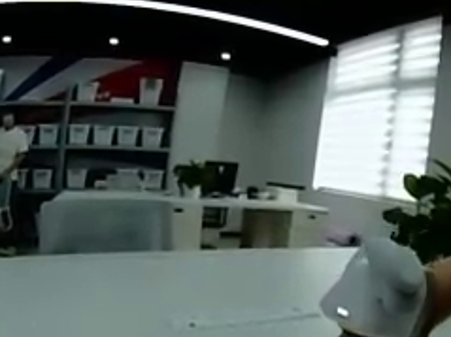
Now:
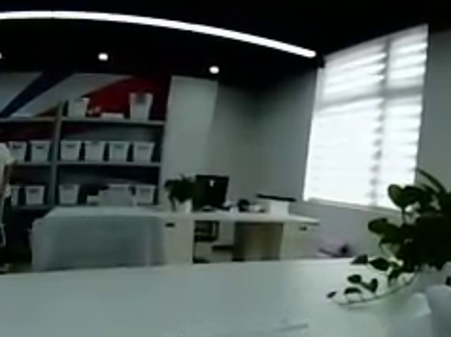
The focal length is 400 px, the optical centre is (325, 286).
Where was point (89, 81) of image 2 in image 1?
[99, 66]
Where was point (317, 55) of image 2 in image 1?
[330, 44]
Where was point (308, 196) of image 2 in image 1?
[318, 185]
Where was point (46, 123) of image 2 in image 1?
[55, 107]
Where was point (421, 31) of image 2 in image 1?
[435, 22]
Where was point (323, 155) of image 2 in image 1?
[334, 144]
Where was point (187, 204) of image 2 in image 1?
[196, 190]
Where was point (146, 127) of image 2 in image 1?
[156, 112]
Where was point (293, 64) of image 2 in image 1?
[305, 53]
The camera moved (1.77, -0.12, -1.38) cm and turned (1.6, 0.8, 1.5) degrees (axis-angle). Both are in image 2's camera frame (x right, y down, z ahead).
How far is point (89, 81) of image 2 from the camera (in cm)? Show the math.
Same point in image 1: (99, 66)
Lens distortion: too large to triangulate
Estimated depth ~ 398.6 cm
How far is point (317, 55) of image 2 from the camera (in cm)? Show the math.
Same point in image 1: (330, 44)
Lens distortion: too large to triangulate
Estimated depth ~ 430.7 cm
